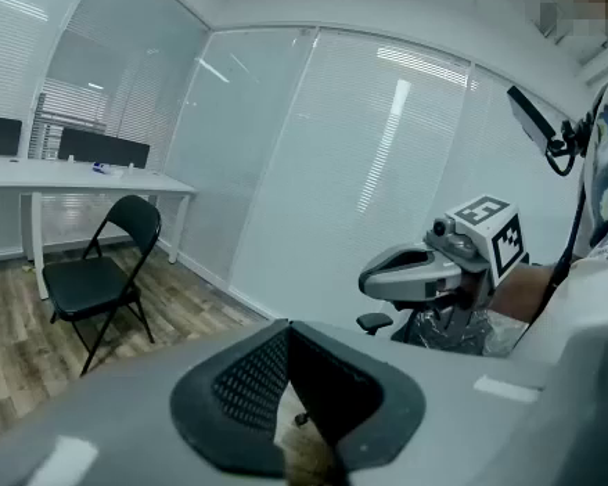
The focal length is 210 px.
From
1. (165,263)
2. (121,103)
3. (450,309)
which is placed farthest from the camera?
(165,263)

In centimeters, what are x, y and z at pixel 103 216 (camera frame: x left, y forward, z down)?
(183.3, 141.5, -19.8)

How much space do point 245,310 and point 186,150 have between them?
5.131ft

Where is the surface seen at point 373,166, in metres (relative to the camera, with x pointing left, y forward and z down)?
(-0.465, 1.297, -0.496)

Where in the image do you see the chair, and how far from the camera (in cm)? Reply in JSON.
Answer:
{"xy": [104, 272], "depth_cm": 78.5}

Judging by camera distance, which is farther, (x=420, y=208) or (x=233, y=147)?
(x=233, y=147)

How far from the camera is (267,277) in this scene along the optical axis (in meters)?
1.62

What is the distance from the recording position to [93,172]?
95.5 cm

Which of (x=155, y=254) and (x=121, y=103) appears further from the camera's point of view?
(x=155, y=254)

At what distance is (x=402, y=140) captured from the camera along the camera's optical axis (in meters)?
1.22

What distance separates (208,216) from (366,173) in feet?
4.34

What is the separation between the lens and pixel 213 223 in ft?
5.51

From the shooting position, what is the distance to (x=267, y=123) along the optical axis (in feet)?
4.65

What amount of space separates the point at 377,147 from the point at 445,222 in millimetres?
1224

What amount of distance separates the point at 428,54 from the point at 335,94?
0.77m

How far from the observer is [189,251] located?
1.80m

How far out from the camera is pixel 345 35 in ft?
3.73

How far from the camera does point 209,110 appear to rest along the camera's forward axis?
1527 millimetres
